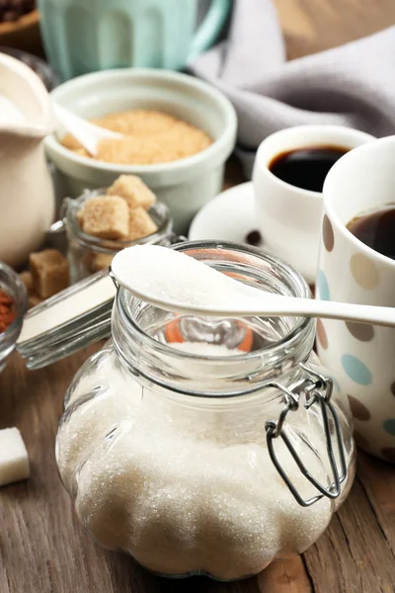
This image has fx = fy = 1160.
What's the minimum gripper opening that fits around the metal clasp at (276, 429), in cm? Digits only. Answer: 2.7
Give me the longest visible dimension of the ceramic bowl at (158, 96). (in cm) Digits only. Answer: 9.7
Pick the nearer of the ceramic bowl at (158, 96) and the white coffee cup at (290, 201). Answer: white coffee cup
